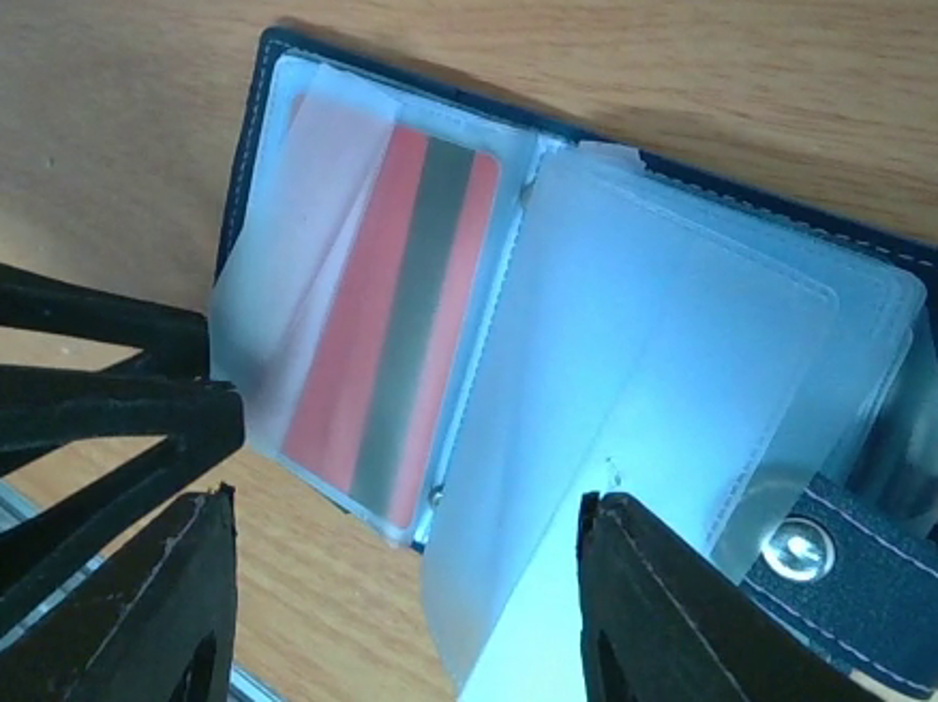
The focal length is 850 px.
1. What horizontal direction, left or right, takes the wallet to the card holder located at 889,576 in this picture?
Right.
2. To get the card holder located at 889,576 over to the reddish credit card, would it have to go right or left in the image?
Left.
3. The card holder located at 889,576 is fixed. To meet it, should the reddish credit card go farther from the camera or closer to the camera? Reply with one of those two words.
Closer.
